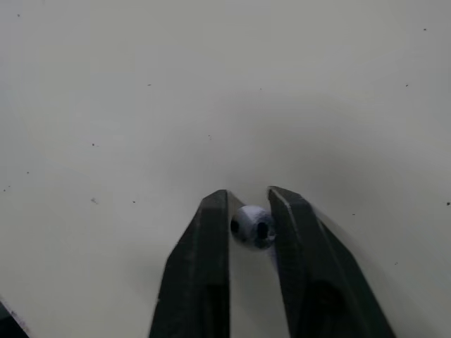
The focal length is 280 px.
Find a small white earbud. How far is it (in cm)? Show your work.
Location: (253, 227)
Endpoints: (250, 247), (256, 205)
Span in pixels = √((256 - 250)² + (247 - 205)²) = 42 px
Actual span ≈ 1.4 cm
Distance = focal length · actual span / span in pixels = 280 · 1.4 / 42 = 9.3 cm
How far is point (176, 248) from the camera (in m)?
0.071
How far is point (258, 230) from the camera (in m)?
0.086
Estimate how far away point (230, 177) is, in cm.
10.9
